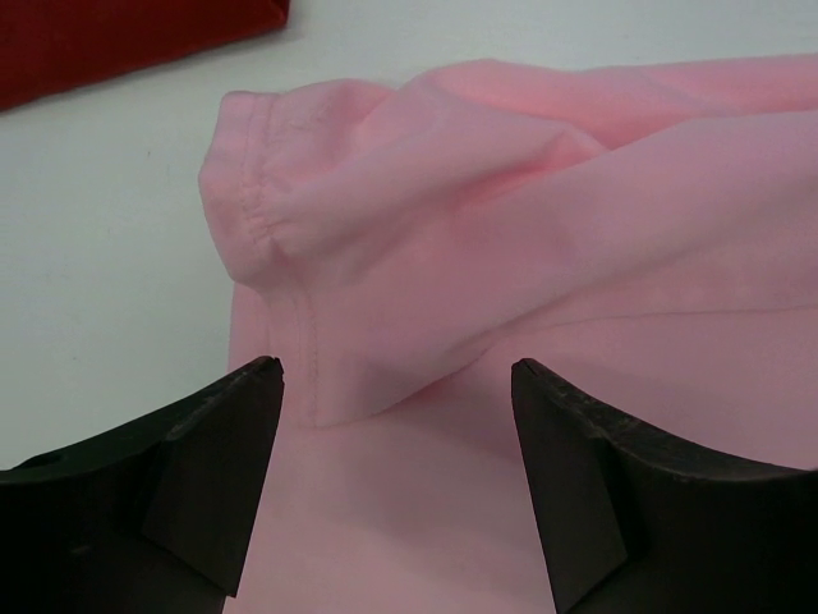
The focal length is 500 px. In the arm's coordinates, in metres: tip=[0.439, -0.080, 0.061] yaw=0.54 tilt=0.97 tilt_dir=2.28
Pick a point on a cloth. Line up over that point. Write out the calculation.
Cloth: at (609, 224)
Going straight down, the gripper lands at: (423, 363)
Error right in the image ~ 0.064 m
Error up in the image ~ 0.045 m
Image right, in the arm's axes = (cos(yaw), sin(yaw)) = (cos(0.54), sin(0.54)) = (0.858, 0.514)
Image up, in the arm's axes = (-sin(yaw), cos(yaw)) = (-0.514, 0.858)
Move = error right * image right + error up * image up = 0.064 * (0.858, 0.514) + 0.045 * (-0.514, 0.858) = (0.032, 0.072) m
New position = tip + move = (0.439, -0.080) + (0.032, 0.072) = (0.471, -0.008) m
Distance to move = sqrt(0.032**2 + 0.072**2) = 0.079 m
Already lined up (within 0.02 m)? 0.079 >= 0.02, so no
